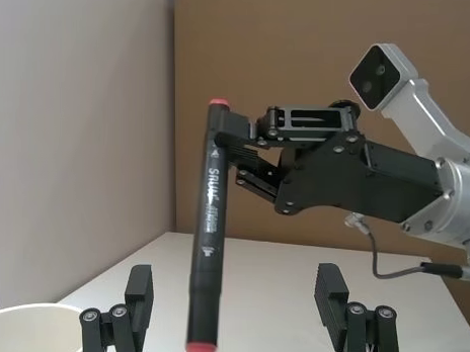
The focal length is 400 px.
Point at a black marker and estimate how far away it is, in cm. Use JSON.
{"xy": [212, 215], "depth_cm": 19.9}
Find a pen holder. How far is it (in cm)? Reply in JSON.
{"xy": [29, 345], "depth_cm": 27.2}
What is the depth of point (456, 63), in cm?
63.9
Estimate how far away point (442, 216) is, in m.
0.25
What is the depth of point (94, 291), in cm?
56.4
